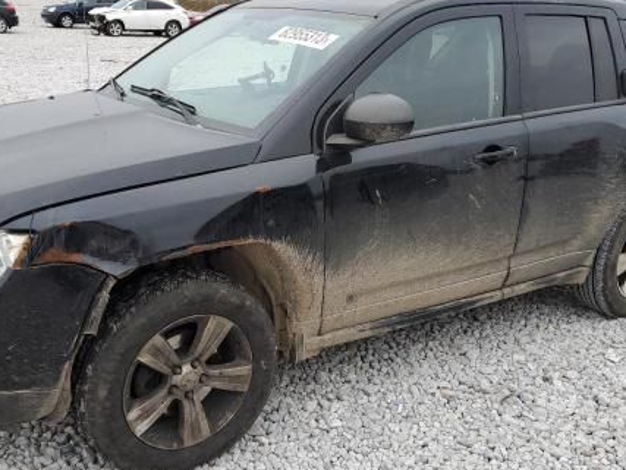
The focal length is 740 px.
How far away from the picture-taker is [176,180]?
2714mm

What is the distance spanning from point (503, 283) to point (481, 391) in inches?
22.5

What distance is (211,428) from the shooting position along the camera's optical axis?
3.00m

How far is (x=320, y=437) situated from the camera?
130 inches

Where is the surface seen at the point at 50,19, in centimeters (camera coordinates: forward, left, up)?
(2856, 1018, 836)

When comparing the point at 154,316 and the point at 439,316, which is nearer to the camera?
the point at 154,316

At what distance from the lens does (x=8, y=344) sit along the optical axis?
2460mm

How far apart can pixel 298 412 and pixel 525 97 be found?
73.9 inches

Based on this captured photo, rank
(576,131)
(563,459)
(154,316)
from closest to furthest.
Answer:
1. (154,316)
2. (563,459)
3. (576,131)

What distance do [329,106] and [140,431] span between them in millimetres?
1490

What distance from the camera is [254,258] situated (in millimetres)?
3051

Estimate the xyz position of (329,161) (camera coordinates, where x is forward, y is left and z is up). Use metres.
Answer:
(3.01, -0.06, 0.29)

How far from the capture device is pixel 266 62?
345 cm

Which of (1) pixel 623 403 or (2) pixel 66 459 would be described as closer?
(2) pixel 66 459

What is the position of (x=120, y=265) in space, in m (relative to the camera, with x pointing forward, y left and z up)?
(2.57, 0.67, -0.11)

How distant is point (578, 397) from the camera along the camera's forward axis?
3.72 m

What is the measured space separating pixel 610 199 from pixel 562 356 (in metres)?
0.89

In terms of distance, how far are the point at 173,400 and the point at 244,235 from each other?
2.35 ft

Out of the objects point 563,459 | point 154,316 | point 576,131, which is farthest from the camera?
point 576,131

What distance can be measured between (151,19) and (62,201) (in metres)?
26.2

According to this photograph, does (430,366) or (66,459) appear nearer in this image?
(66,459)

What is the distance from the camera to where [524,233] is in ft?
12.4

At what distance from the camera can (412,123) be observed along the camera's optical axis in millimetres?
3033
